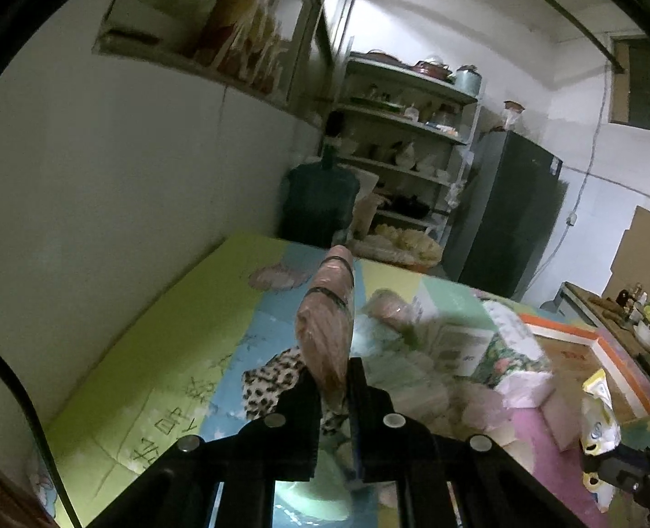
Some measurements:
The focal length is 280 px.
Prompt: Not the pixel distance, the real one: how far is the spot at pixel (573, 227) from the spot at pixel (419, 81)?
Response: 5.2 feet.

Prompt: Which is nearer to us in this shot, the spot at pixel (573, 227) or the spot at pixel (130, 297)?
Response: The spot at pixel (130, 297).

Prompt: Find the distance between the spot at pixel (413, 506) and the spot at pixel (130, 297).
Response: 1.0 feet.

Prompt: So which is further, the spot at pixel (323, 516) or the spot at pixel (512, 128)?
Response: The spot at pixel (512, 128).

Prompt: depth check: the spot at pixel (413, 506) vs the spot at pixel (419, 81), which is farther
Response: The spot at pixel (419, 81).

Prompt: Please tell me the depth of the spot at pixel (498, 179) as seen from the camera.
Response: 5.3 feet.

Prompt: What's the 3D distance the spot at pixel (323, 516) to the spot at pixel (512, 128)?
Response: 8.4 feet.

